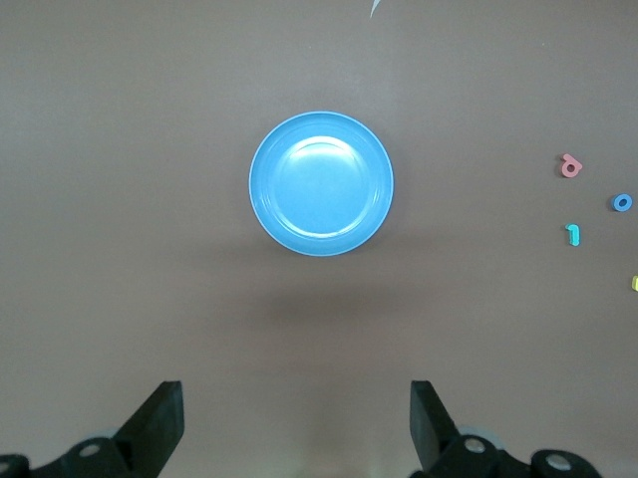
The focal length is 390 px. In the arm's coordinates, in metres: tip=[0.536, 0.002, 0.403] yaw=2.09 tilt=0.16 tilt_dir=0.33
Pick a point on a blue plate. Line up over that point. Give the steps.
Blue plate: pixel (321, 183)
Going straight down, the gripper lands at: (322, 219)
Error right in the picture: about -0.001 m
Error up in the picture: about 0.049 m
Picture right, in the arm's axes = (cos(yaw), sin(yaw)) = (cos(2.09), sin(2.09)) = (-0.496, 0.868)
Picture up, in the arm's axes = (-sin(yaw), cos(yaw)) = (-0.868, -0.496)
Move = error right * picture right + error up * picture up = -0.001 * (-0.496, 0.868) + 0.049 * (-0.868, -0.496) = (-0.042, -0.025) m
Target = tip + move = (0.536, 0.002) + (-0.042, -0.025) = (0.494, -0.023) m
Length of the move = sqrt((-0.042)^2 + (-0.025)^2) = 0.049 m
Lined up before the move (within 0.02 m)? 0.049 >= 0.02, so no
